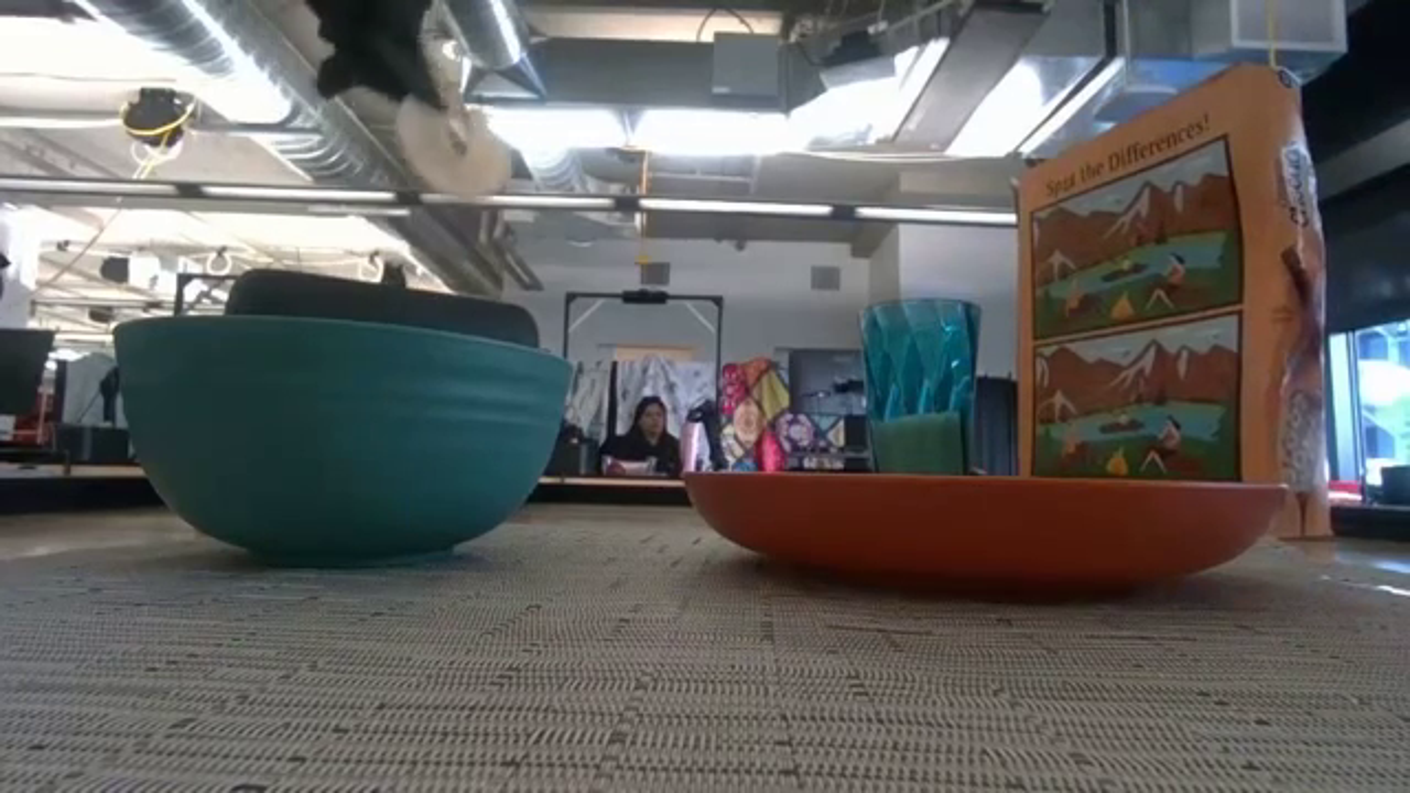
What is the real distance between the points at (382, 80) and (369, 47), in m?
0.036
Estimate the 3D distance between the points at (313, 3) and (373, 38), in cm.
5.9
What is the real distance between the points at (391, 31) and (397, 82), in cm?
4.3
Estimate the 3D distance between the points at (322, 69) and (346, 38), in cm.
4.4
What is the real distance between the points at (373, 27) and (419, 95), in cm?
6.0
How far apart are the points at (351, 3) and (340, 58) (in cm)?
5.8
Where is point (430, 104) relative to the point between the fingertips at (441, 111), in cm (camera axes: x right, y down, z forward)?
-0.5, -0.1, -1.2
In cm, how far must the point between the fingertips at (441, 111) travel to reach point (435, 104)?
1.4
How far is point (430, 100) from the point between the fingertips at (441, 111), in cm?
1.7
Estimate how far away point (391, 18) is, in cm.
55.9
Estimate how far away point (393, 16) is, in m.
0.561
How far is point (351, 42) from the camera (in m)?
0.595
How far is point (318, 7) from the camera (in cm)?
56.5
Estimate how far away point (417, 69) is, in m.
0.590
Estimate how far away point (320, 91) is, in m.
0.633
